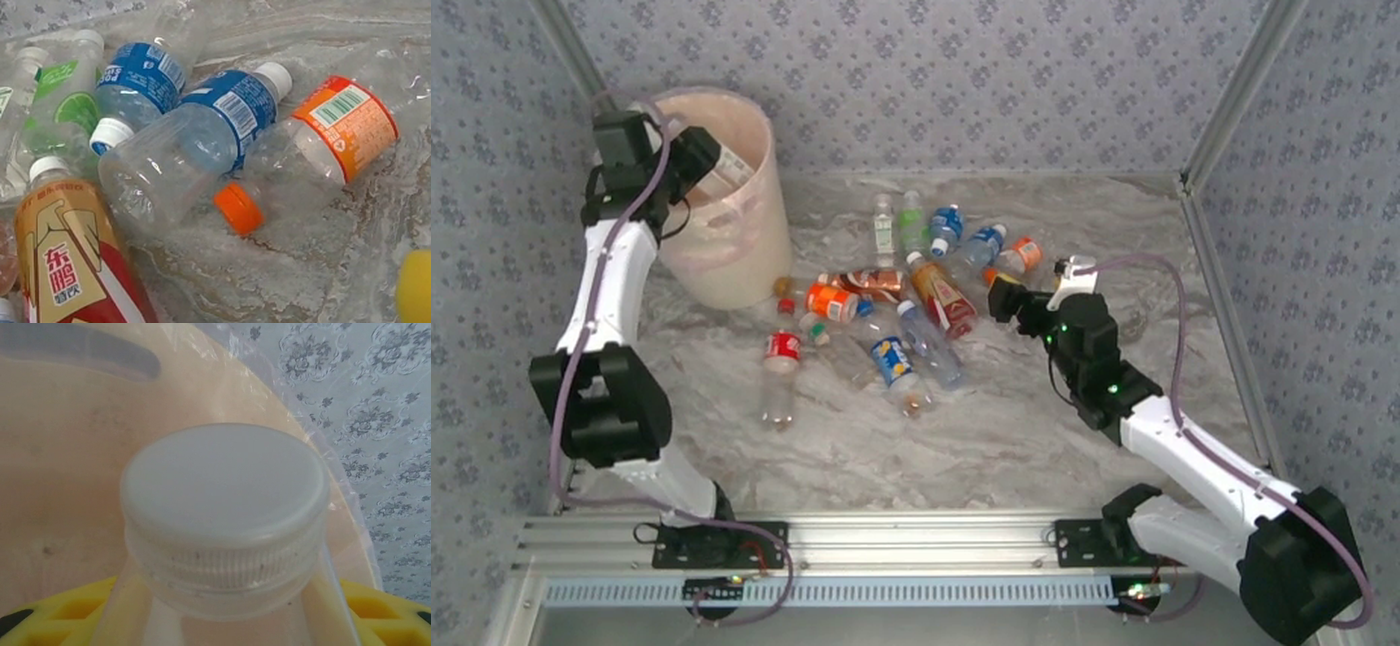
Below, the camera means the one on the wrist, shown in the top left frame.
1. How much more must the gripper move forward for its fingers to be level with the white cap at (278, 81)? I need it in centimeters. A rough figure will do.
27
2. Do we move right or left to line up with the white cap at (278, 81)?
right
